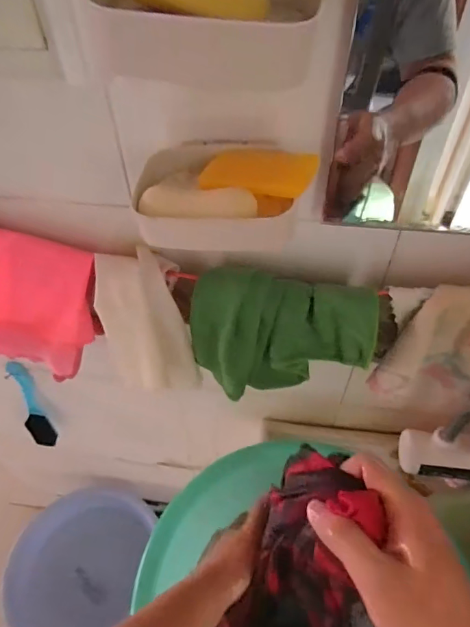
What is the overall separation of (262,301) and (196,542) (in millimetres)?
296

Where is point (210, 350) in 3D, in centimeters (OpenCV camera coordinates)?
(-2.5, 3.8, 46.1)

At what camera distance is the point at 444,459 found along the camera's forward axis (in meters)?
0.579

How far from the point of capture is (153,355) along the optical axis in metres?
0.443

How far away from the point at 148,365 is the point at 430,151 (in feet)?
5.878

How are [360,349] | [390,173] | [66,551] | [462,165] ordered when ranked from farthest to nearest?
[390,173] > [462,165] > [66,551] > [360,349]

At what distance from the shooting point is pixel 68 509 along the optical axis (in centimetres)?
101.9

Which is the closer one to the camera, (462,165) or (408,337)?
(408,337)

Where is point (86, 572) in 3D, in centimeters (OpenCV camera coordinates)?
(-34.7, 60.5, 104.2)

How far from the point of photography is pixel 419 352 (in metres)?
0.431

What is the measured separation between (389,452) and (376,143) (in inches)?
17.43

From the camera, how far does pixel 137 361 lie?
1.462 feet

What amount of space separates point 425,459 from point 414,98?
500 millimetres

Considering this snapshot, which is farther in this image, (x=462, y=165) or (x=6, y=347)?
(x=462, y=165)

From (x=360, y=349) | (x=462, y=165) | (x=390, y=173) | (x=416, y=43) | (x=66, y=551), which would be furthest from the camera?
(x=390, y=173)

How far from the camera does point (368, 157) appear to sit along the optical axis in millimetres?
588

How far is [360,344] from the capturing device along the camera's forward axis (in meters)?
0.425

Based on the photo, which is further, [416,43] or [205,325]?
[416,43]

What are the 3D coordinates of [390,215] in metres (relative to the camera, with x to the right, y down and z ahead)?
(0.656, -0.413, 1.884)

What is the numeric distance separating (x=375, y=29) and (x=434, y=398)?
603mm

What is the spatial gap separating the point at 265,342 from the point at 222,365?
50 mm

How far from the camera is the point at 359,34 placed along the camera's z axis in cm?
74.4

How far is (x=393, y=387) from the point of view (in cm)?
46.0
